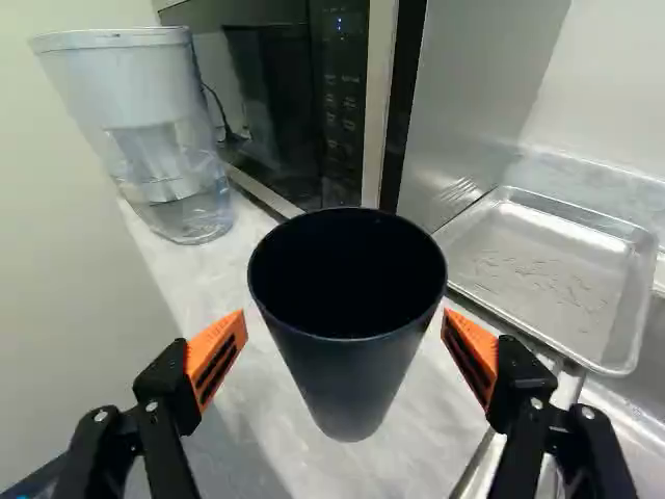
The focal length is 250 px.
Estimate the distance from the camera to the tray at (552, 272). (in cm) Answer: Roughly 33.4 cm.
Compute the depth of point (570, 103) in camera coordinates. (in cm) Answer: Roughly 39.8 cm from the viewpoint.
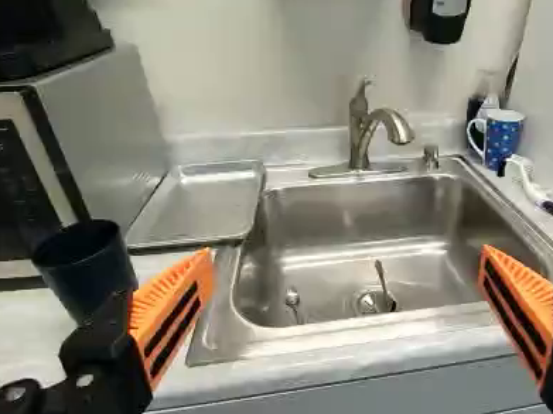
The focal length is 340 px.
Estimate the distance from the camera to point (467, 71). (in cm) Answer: Roughly 80.4 cm.
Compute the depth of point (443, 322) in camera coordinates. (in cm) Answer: Roughly 46.2 cm from the viewpoint.
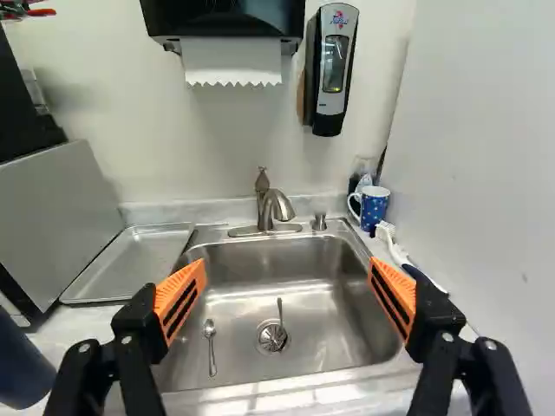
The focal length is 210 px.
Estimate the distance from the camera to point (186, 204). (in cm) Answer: Roughly 73.6 cm.
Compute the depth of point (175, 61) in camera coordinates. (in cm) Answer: Roughly 55.6 cm from the viewpoint.
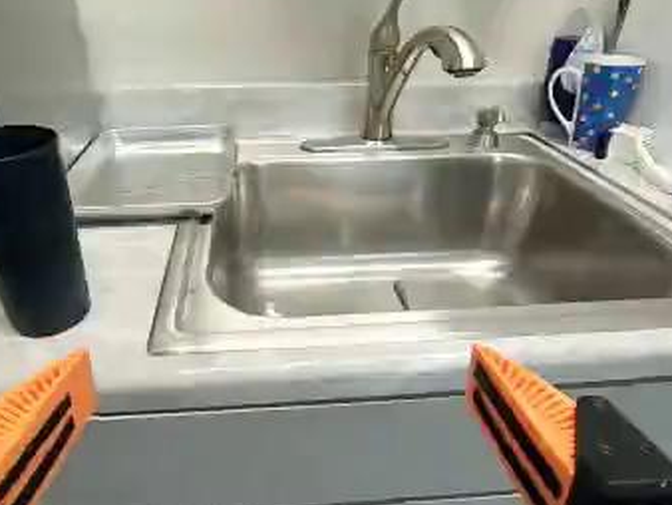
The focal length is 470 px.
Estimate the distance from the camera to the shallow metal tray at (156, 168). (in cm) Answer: Roughly 71.7 cm.
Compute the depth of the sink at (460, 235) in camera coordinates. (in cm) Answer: Roughly 89.0 cm from the viewpoint.
